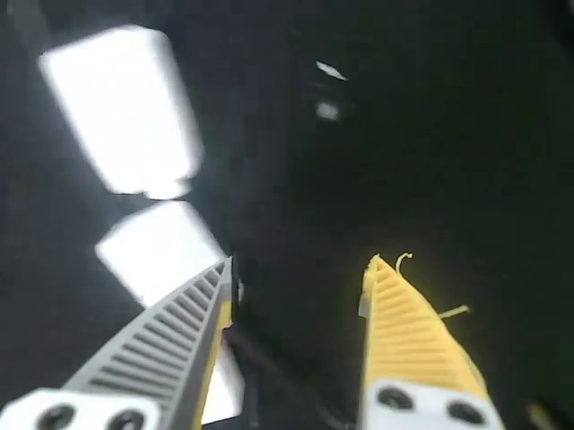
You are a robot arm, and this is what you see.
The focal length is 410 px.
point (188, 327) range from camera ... 9.7 cm
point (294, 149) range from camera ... 14.5 cm
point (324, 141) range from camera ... 14.4 cm
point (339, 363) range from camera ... 18.7 cm
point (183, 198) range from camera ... 15.3 cm
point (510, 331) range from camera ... 17.8 cm
